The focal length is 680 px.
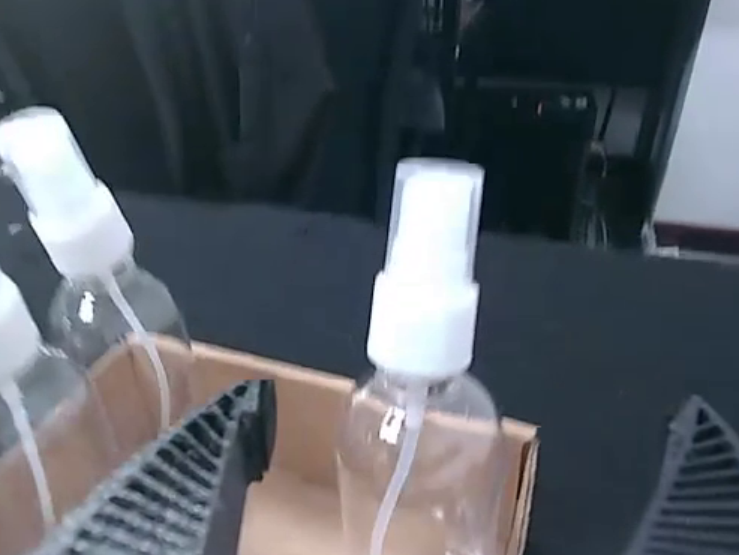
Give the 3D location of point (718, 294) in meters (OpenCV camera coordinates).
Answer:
(0.167, 0.008, 0.334)

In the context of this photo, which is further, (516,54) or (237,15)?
(516,54)

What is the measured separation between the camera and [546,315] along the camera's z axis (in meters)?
0.322

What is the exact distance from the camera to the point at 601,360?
0.982ft

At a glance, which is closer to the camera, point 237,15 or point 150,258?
point 150,258

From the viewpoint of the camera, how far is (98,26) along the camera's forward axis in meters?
0.594

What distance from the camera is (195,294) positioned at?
33.8cm

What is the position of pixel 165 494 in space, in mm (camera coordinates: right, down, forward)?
(-28, 30, 92)

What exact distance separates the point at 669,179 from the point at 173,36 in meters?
1.223

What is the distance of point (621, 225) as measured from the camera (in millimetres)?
1491

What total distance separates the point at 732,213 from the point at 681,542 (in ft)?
5.114

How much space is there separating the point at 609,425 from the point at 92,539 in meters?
0.228

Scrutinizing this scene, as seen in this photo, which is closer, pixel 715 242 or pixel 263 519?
pixel 263 519

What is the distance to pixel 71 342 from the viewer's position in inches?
7.58

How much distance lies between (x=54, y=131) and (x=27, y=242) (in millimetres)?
237

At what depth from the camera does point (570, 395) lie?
0.931 feet

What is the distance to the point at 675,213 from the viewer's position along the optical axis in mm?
1530
